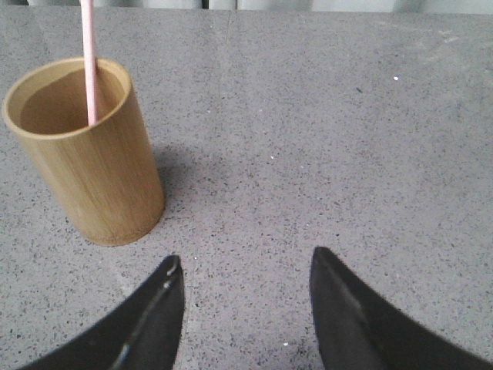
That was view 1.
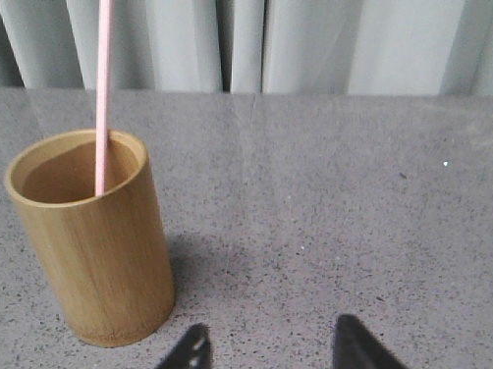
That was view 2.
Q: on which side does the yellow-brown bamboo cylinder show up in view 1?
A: left
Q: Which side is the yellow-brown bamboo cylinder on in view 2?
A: left
